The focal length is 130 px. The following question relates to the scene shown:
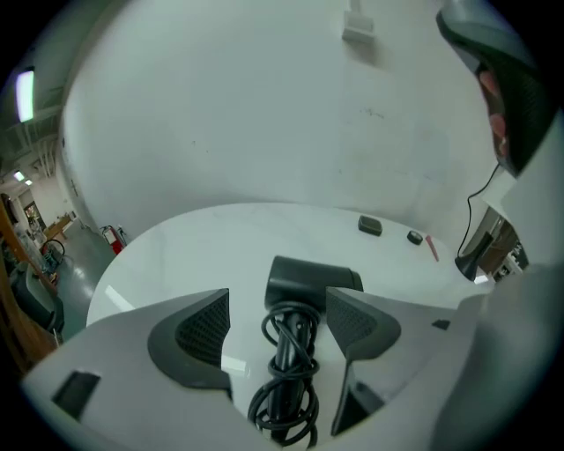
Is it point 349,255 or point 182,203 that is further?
point 182,203

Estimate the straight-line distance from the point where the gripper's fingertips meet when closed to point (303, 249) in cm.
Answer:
18.0

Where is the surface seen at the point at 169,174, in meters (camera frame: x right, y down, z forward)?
(-0.469, -0.210, 0.436)

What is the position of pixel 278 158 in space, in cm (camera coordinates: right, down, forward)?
(-1.1, -19.8, 37.4)

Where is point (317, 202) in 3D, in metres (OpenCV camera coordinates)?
(0.118, -0.077, 0.434)

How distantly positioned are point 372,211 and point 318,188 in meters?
0.22

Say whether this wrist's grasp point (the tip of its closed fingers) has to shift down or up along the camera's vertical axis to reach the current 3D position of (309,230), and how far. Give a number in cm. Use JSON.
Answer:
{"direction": "up", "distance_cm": 4.0}

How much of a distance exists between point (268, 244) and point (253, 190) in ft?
0.74

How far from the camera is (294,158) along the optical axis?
14.47 inches

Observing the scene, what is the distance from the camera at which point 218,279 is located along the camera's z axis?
22.0 cm

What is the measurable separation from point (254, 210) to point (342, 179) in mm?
290

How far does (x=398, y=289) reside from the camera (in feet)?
0.66

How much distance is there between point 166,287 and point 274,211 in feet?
1.06

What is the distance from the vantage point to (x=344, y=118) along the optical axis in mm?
286

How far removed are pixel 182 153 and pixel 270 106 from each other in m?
0.35

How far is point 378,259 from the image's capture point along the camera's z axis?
26.3cm

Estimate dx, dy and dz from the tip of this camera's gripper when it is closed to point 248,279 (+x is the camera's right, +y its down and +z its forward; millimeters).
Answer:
(-70, 45, 116)

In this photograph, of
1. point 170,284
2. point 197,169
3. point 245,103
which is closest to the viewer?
point 170,284

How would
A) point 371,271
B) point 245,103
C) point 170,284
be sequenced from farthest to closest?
1. point 245,103
2. point 371,271
3. point 170,284

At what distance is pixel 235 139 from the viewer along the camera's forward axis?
0.35 metres

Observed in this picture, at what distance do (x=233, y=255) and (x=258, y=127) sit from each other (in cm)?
35.0

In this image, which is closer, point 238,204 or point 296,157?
point 296,157

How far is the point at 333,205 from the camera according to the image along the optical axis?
0.43 meters

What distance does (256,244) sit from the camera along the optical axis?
11.57 inches

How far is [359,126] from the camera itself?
290 millimetres

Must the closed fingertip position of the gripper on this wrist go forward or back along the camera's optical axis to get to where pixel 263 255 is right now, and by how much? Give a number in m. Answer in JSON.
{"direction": "forward", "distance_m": 0.160}
